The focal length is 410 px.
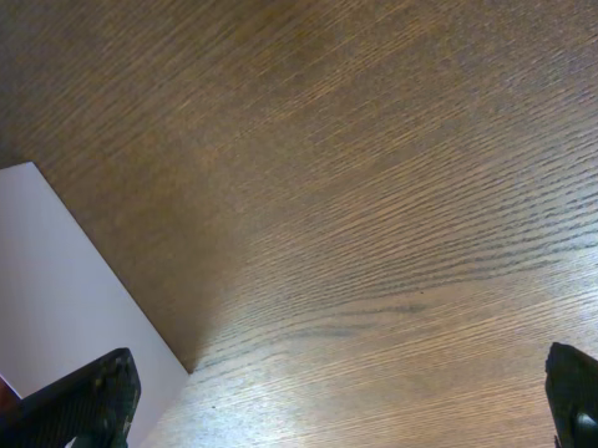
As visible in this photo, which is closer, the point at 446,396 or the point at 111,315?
the point at 446,396

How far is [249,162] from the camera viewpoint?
23.3cm

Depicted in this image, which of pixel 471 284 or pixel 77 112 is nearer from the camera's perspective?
pixel 471 284

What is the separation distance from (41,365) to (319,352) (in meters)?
0.162

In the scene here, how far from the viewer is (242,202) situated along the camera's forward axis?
0.802 feet

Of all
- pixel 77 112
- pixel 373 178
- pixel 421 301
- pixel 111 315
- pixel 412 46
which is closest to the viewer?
pixel 412 46

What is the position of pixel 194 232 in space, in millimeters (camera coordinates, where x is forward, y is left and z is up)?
(264, 66, -5)

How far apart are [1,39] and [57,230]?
0.118m

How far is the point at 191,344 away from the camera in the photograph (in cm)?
30.8

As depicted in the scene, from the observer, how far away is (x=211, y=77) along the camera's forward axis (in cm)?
22.0

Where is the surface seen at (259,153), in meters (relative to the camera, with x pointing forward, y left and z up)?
(0.229, 0.021, 0.039)

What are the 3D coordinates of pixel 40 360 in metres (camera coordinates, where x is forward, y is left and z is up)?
(0.237, 0.144, -0.076)

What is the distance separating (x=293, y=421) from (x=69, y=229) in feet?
0.697

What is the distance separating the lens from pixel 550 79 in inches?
6.70

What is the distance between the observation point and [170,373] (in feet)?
1.017

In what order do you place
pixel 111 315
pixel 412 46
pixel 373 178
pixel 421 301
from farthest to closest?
pixel 111 315
pixel 421 301
pixel 373 178
pixel 412 46

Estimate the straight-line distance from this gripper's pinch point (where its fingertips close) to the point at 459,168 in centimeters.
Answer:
14.1

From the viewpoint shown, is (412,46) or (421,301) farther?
(421,301)

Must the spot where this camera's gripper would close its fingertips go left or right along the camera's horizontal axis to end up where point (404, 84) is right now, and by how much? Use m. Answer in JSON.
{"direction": "right", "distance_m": 0.043}

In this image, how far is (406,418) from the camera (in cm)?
27.6

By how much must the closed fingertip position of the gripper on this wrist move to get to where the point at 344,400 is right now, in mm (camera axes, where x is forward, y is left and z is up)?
(191, -25, -91)

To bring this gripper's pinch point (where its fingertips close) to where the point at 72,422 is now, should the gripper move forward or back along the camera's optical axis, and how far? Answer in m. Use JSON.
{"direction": "back", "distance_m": 0.017}

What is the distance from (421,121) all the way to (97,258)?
0.777 ft

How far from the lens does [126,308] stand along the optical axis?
29.9 cm

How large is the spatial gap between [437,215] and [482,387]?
0.121 m

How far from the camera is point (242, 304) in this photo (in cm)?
27.7

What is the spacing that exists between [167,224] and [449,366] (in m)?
0.201
